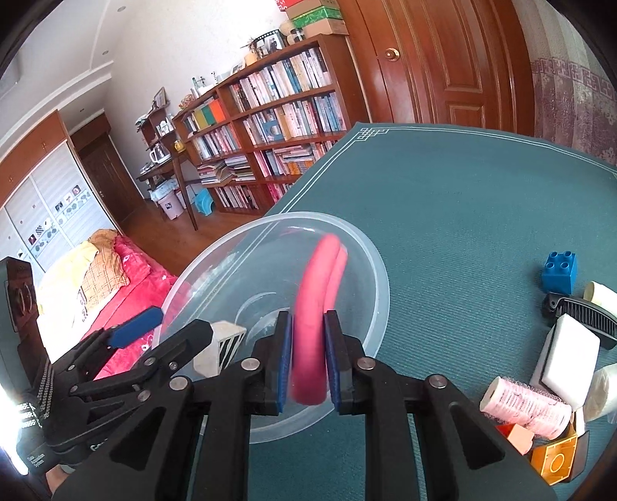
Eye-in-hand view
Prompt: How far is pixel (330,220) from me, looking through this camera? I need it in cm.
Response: 21.8 cm

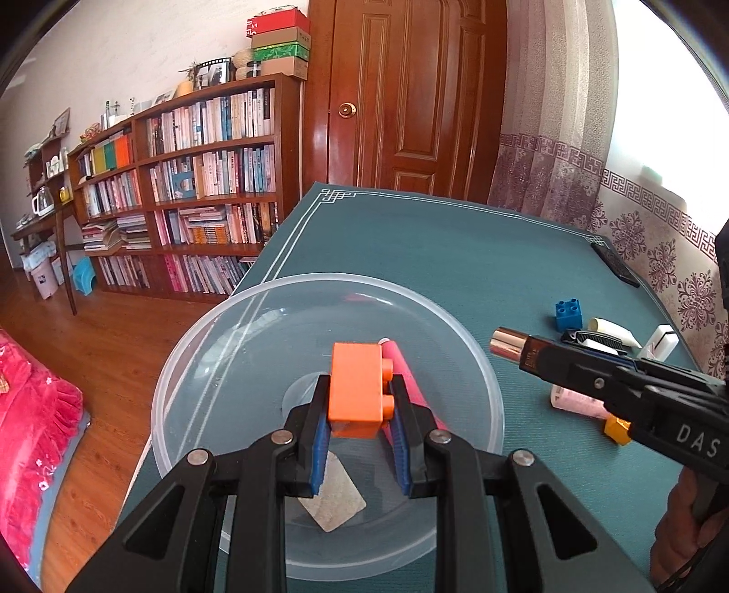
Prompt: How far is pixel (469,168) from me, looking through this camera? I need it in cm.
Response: 104.8 cm

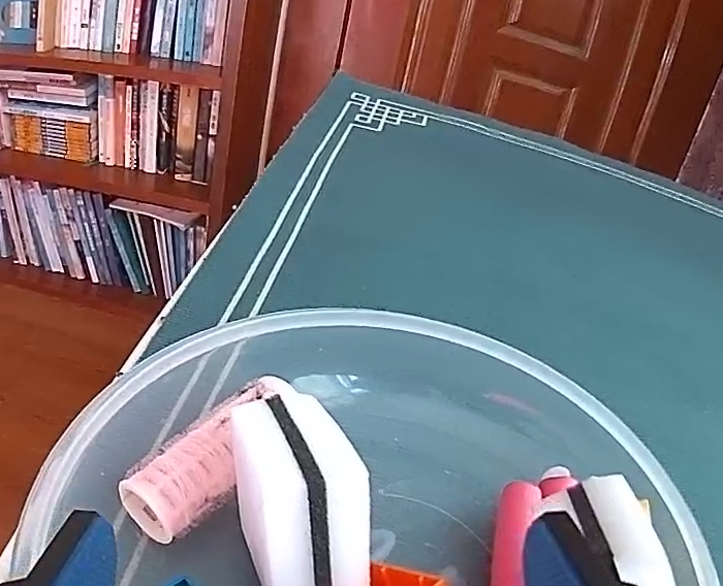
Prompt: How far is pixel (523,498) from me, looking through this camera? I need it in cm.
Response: 20.4 cm

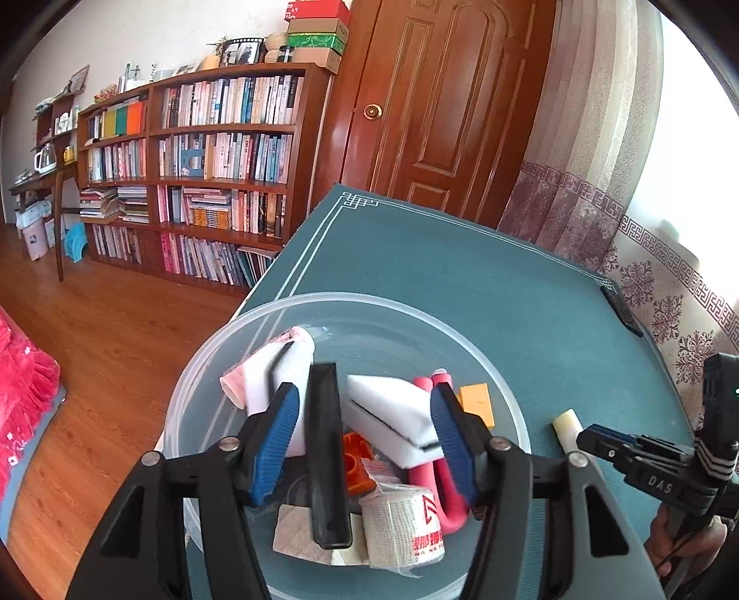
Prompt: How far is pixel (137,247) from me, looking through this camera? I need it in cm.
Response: 122.4 cm

